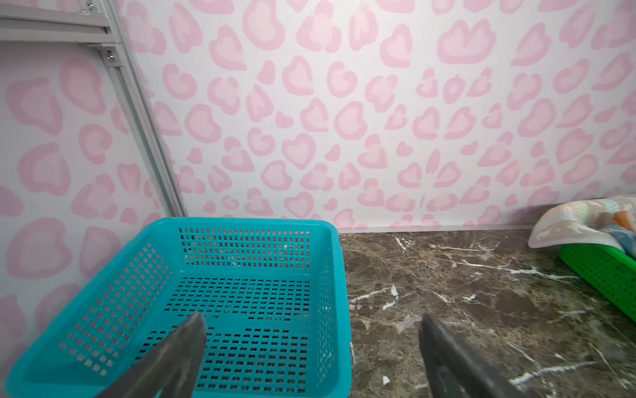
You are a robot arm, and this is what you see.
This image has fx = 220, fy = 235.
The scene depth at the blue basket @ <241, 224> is 41.3 centimeters.
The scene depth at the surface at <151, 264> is 39.3 centimeters.
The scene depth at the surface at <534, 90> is 43.3 centimeters.
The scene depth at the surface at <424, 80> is 42.2 centimeters.
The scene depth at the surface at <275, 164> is 49.5 centimeters.
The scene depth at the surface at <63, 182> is 30.3 centimeters.
